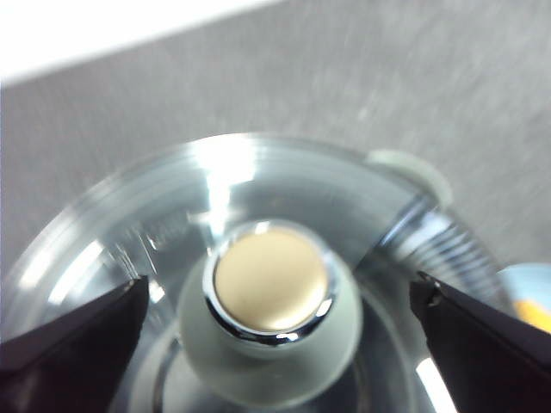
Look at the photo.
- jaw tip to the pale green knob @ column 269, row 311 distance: 0.4 inches
